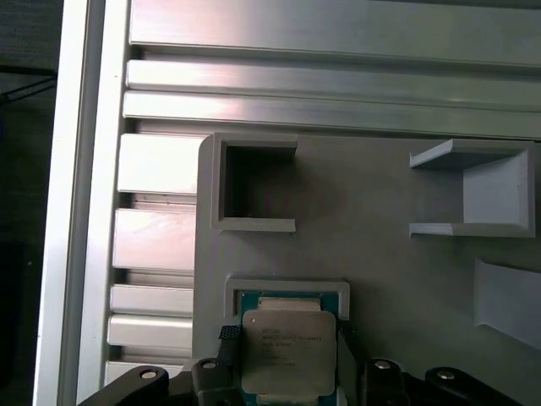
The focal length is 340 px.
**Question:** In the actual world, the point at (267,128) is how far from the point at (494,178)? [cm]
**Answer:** 10.9

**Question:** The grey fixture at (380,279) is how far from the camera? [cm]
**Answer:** 16.7

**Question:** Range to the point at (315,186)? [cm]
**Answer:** 16.9

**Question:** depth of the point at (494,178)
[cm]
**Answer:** 14.6

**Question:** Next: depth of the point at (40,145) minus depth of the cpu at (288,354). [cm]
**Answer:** 89.3

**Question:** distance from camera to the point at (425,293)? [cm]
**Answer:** 16.7

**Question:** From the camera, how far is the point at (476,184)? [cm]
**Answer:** 15.9

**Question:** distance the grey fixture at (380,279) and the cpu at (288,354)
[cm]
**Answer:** 5.9

